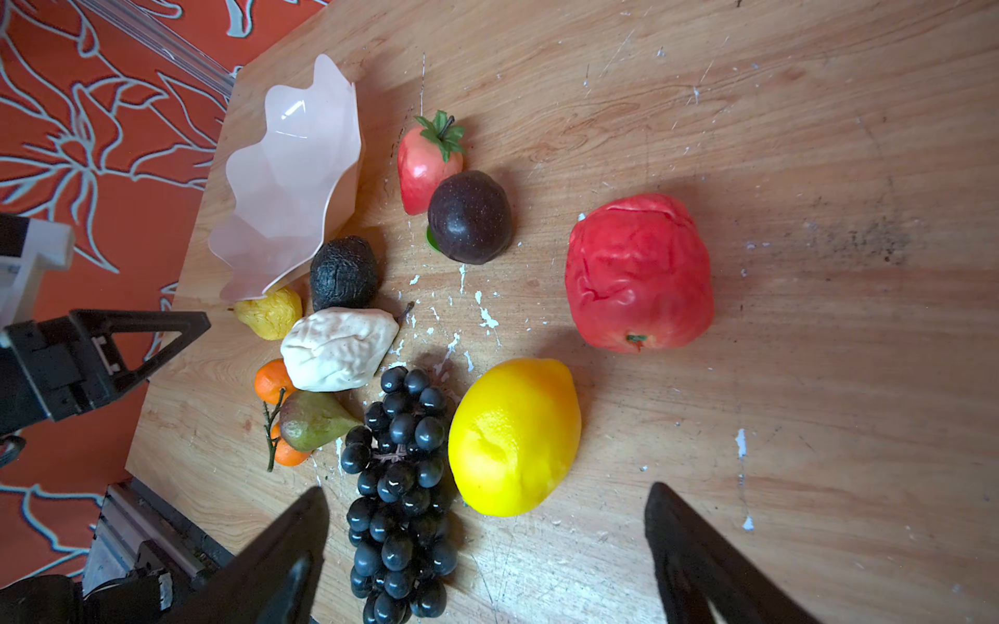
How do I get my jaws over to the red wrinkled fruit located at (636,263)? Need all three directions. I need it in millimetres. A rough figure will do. In the end effector's own frame, reaching the red wrinkled fruit located at (636,263) takes a move of 63 millimetres to the right, 35 millimetres up and 82 millimetres forward.
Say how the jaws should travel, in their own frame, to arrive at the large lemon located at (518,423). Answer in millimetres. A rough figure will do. In the gripper frame, the offset from the fingertips to the large lemon located at (518,423) is 14 millimetres to the right, 40 millimetres down and 70 millimetres forward.
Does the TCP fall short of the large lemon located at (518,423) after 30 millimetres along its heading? yep
